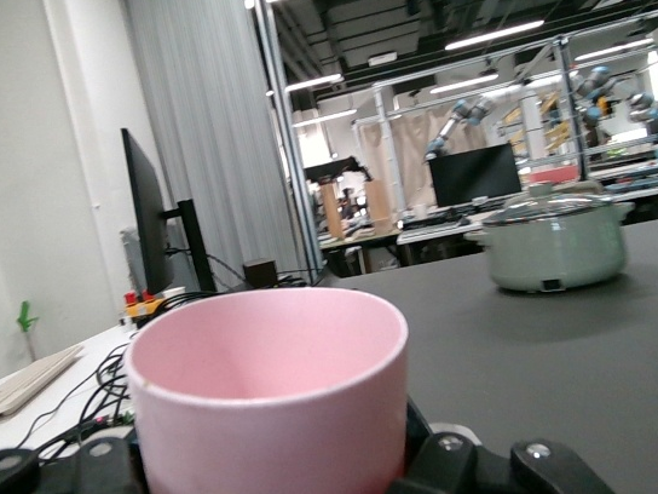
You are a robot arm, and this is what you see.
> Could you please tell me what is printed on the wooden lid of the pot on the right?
The pot's lid isn't wooden; it appears to be clear glass with a rim.
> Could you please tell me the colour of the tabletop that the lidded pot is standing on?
Dark grey
> Report the point-to-point distance between the cup at (269, 411) and the surface at (130, 104).
approx. 2.89 m
> distance camera the surface at (356, 490)
approx. 0.10 m
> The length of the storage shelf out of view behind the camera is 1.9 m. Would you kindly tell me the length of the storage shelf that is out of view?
1.9 m
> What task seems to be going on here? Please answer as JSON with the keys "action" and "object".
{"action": "grasping or holding", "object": "cup"}
